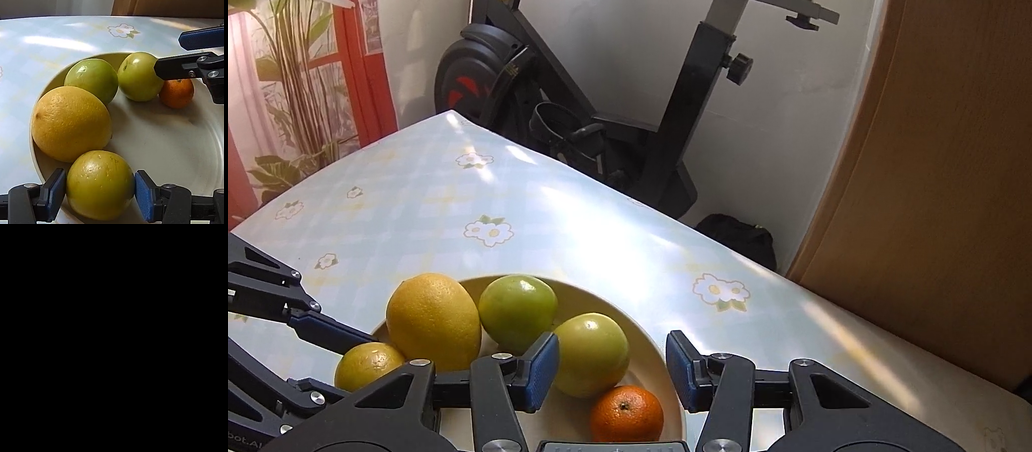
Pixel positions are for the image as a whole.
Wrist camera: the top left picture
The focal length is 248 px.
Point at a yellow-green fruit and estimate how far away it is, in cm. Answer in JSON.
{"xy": [99, 184], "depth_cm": 14.2}
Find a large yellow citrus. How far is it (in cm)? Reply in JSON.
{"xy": [69, 125], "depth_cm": 16.2}
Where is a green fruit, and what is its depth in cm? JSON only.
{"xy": [92, 81], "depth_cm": 20.4}
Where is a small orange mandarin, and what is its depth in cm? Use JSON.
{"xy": [176, 93], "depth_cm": 23.7}
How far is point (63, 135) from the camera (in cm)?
16.2
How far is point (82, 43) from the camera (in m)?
0.307
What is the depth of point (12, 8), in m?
0.888
